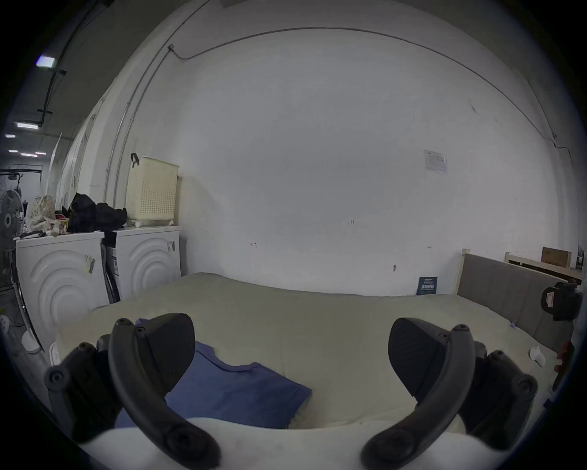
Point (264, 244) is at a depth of 1.19m.
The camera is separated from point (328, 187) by 1.10m.
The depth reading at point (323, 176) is 1.10m.
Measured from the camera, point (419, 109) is 0.92m away.
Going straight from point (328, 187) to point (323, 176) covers 0.09m.
